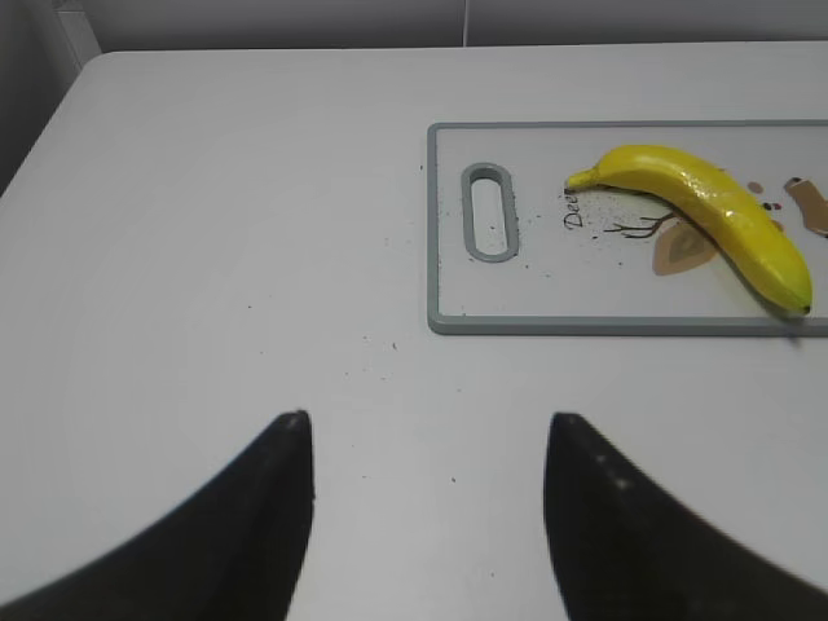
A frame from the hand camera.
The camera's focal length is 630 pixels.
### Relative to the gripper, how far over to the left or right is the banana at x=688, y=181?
19.2 centimeters right

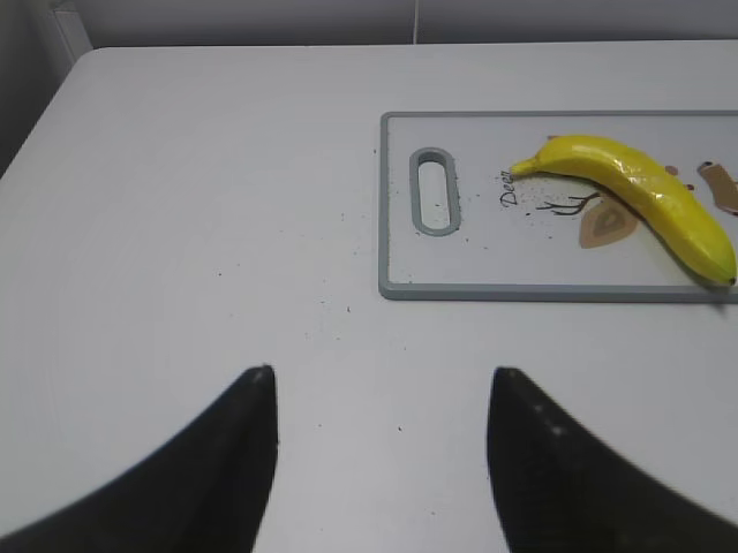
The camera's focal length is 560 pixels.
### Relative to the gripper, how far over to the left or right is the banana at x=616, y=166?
19.3 centimeters right

